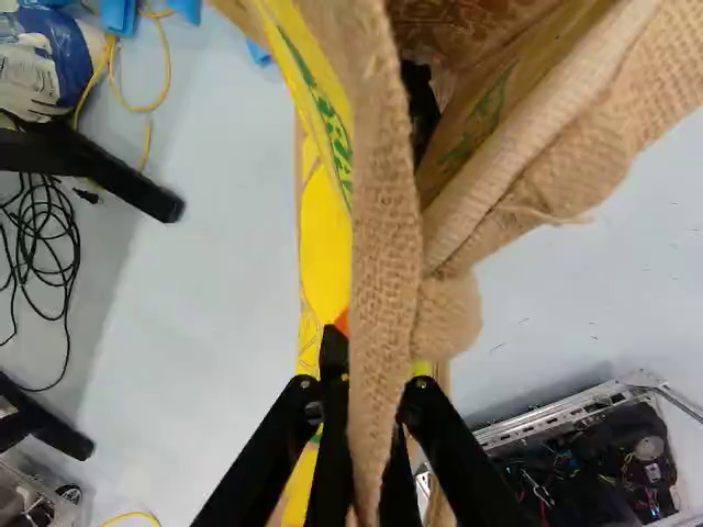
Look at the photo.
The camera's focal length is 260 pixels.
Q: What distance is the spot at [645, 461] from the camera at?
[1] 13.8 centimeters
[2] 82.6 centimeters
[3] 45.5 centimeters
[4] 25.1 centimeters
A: 3
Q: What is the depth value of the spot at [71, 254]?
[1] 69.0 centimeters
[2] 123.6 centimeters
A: 1
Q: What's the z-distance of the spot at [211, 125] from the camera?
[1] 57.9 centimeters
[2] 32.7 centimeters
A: 1
